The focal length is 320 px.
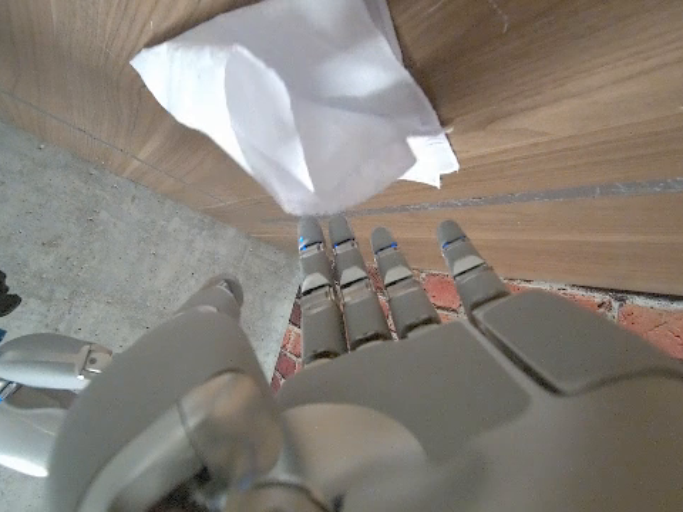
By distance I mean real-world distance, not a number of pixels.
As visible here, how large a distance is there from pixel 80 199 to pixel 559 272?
907mm

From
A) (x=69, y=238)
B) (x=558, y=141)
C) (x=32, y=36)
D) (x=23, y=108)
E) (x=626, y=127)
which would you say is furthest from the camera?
(x=69, y=238)

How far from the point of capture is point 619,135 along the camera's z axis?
0.675 feet

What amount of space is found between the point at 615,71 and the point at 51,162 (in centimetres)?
88.2

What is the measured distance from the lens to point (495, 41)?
171 millimetres

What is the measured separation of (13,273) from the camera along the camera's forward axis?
0.600 metres

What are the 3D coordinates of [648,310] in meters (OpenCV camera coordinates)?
(0.382, 0.064, 0.421)

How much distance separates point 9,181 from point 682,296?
1.098 m

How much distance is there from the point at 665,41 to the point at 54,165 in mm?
894

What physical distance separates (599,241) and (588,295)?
16.9 cm

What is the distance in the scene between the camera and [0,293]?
0.227 metres

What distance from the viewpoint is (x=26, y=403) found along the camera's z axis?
0.193 meters

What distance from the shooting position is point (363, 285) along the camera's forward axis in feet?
0.403

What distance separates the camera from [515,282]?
53.7cm

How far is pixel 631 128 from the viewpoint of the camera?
19.9 centimetres

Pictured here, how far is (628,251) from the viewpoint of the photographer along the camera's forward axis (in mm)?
339

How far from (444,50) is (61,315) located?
33.42 inches

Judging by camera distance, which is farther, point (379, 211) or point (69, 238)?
point (69, 238)

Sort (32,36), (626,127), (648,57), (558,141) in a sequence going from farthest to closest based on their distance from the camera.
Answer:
(32,36), (558,141), (626,127), (648,57)

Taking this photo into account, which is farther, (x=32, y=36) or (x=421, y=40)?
(x=32, y=36)

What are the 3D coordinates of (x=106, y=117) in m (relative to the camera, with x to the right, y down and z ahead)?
(-0.318, -0.172, 0.410)

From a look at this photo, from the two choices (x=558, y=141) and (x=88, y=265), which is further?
(x=88, y=265)

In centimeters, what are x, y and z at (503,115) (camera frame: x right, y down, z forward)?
(10.4, -8.4, 21.6)
